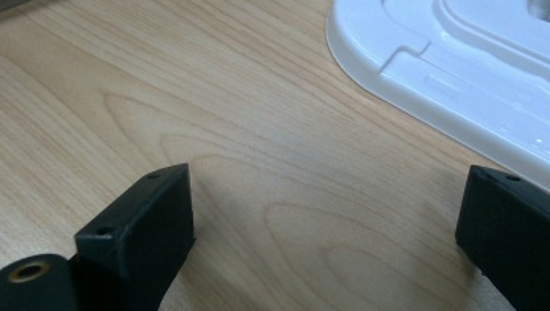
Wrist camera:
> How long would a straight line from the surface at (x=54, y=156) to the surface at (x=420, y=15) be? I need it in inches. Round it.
Estimated: 6 inches.
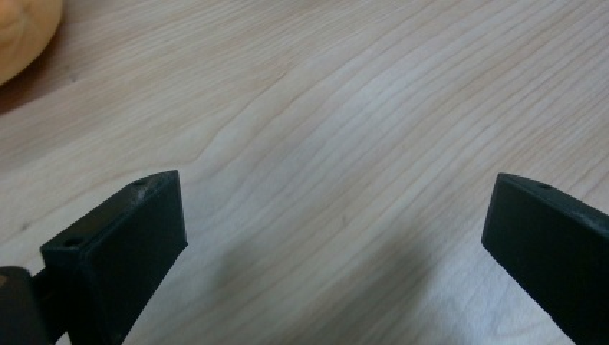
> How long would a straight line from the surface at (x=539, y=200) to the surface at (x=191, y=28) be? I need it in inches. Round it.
Estimated: 6 inches.
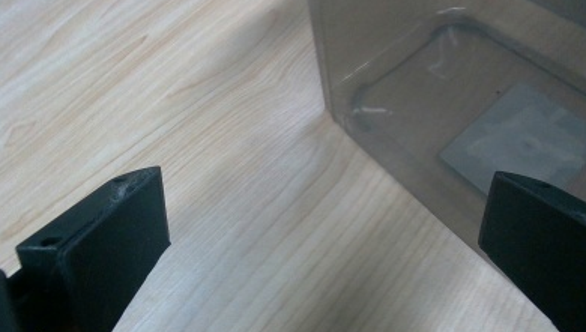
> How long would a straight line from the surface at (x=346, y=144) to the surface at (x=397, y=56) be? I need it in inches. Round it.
Estimated: 3 inches.
